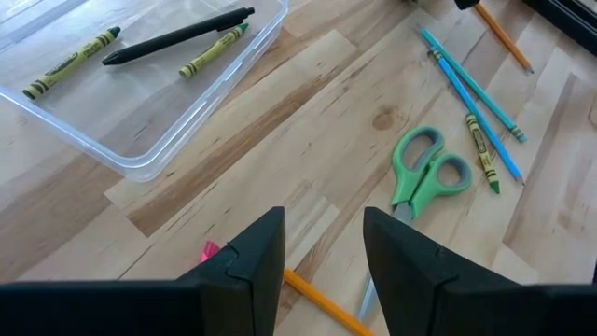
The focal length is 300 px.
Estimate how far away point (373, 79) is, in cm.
32.0
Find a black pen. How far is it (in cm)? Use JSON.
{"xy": [229, 20], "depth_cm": 28.4}
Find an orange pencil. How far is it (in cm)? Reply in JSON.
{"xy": [293, 279], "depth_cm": 21.0}
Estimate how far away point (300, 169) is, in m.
0.253
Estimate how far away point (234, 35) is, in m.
0.286
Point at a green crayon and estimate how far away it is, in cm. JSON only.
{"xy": [62, 70], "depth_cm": 23.0}
